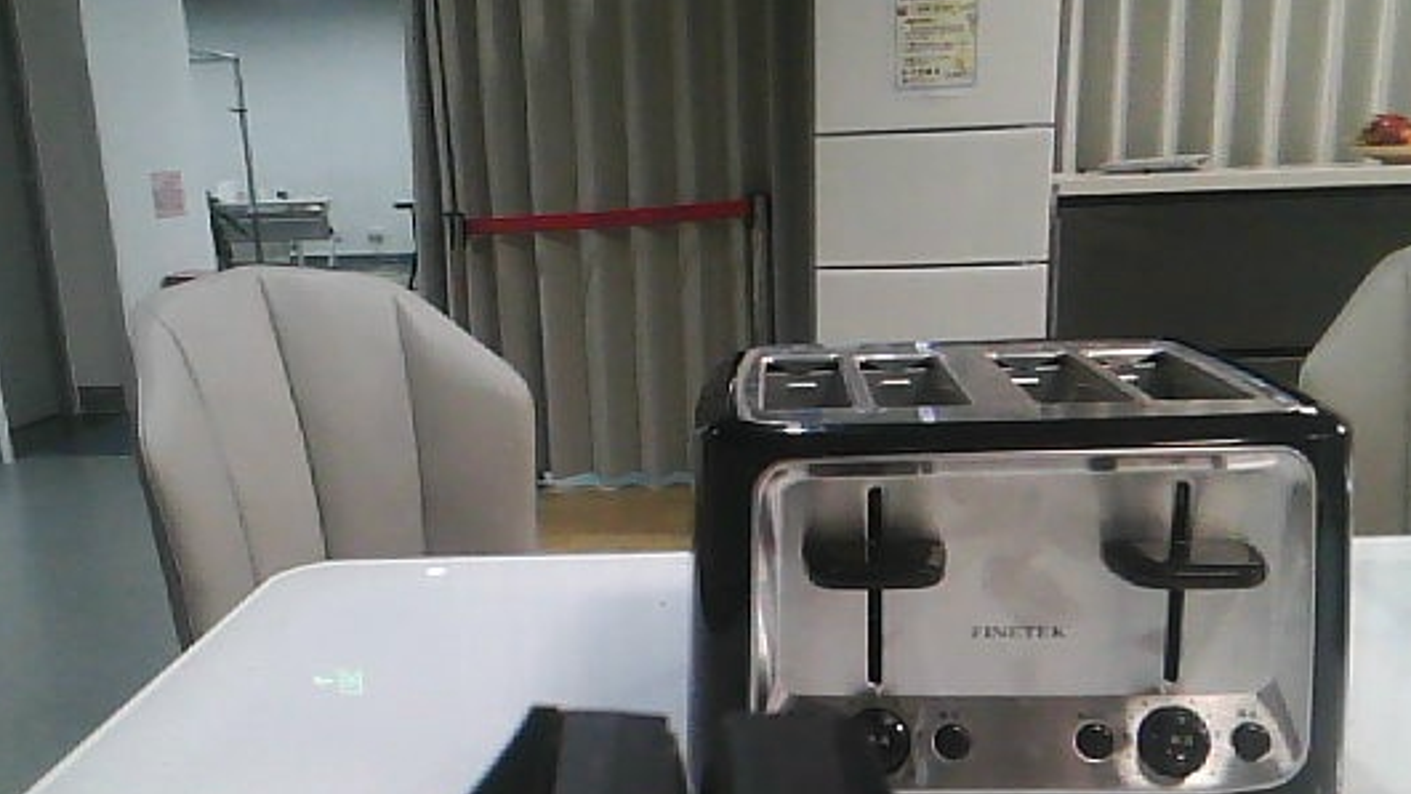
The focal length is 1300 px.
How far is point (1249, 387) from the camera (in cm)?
54.6
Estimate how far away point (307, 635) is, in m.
0.808
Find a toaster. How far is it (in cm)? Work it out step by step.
Pixel: (1052, 563)
Edges: (696, 586), (1345, 586)
Apparent size = 1345 - 696 = 649 px
Real size: about 24.8 cm
Depth = focal length * real size / apparent size = 1300 * 24.8 / 649 = 49.7 cm
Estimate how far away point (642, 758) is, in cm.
11.1
